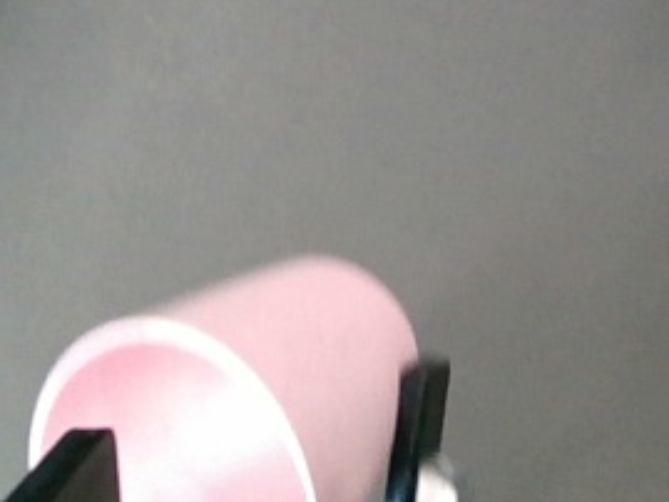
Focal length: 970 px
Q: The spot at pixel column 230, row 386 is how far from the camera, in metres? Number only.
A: 0.293
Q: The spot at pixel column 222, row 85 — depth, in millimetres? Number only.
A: 636
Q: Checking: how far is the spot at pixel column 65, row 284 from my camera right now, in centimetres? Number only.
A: 74.0
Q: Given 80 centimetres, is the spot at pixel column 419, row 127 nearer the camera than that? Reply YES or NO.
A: YES
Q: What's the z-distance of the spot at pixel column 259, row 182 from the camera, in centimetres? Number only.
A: 66.5
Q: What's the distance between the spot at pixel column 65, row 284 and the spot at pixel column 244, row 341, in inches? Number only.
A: 20.1
